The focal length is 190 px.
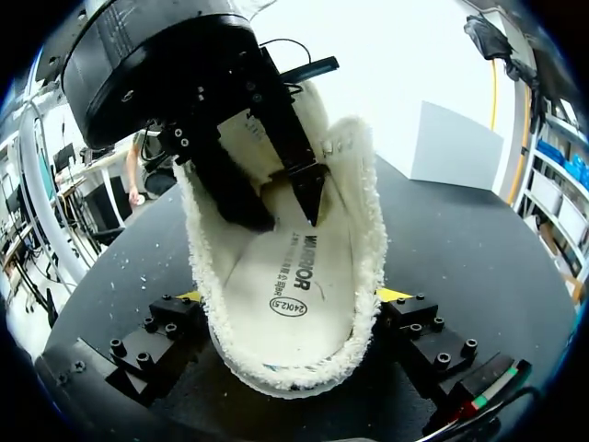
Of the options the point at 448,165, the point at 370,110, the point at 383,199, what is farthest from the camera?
the point at 370,110

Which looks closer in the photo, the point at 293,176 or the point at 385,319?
the point at 385,319

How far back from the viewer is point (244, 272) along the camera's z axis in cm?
10.4

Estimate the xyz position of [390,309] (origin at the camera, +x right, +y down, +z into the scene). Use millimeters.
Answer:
(40, 38, 68)

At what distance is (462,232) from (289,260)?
0.207 m

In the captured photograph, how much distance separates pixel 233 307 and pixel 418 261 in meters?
0.145

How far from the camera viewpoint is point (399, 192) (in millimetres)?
247

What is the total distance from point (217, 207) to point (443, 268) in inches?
7.26

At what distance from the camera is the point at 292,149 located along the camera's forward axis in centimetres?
10.4

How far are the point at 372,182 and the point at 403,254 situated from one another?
0.094m

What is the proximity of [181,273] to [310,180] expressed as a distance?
119mm

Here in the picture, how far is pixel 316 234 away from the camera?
126 mm

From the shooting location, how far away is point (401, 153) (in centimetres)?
31.2

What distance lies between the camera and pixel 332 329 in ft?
0.241

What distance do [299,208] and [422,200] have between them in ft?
0.646

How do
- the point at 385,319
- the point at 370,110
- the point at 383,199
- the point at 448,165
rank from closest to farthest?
the point at 385,319 < the point at 383,199 < the point at 448,165 < the point at 370,110

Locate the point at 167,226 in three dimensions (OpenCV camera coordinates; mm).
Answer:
(-142, 8, 181)

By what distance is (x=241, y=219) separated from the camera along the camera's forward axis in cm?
12.8

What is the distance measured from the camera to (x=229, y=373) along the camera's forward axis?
0.072 m

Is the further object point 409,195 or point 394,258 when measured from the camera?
point 409,195

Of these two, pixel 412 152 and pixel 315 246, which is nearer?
pixel 315 246

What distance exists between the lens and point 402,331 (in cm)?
5.6

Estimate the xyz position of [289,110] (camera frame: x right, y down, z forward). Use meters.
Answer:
(-0.003, -0.056, 0.091)
